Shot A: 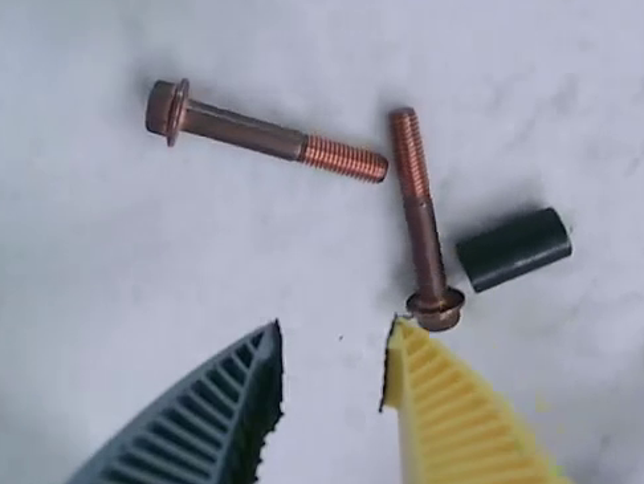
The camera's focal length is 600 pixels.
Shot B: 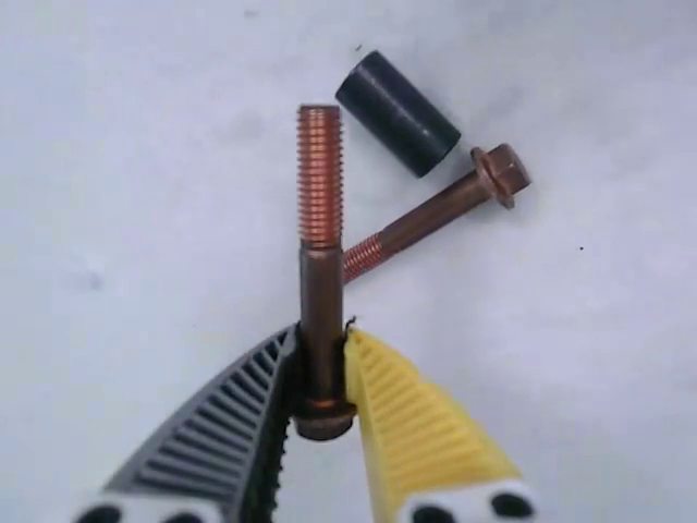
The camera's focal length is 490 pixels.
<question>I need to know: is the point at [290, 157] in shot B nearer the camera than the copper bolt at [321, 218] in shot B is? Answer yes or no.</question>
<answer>no</answer>
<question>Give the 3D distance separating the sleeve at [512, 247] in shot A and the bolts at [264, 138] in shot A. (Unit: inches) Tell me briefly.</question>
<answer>My estimate is 3.4 inches.</answer>
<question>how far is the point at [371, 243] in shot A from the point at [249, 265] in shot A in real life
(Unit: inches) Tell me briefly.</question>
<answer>My estimate is 1.7 inches.</answer>
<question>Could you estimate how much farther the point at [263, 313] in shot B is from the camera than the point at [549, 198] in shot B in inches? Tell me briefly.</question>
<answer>Just about 1.6 inches.</answer>
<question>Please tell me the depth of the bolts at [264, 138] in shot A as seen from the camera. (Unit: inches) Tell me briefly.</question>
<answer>7.4 inches.</answer>
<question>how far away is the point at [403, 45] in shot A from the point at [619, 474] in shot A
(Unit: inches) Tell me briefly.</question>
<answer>Around 7.7 inches.</answer>
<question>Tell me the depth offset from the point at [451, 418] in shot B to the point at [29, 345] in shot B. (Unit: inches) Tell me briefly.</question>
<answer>It's 5.3 inches farther away.</answer>
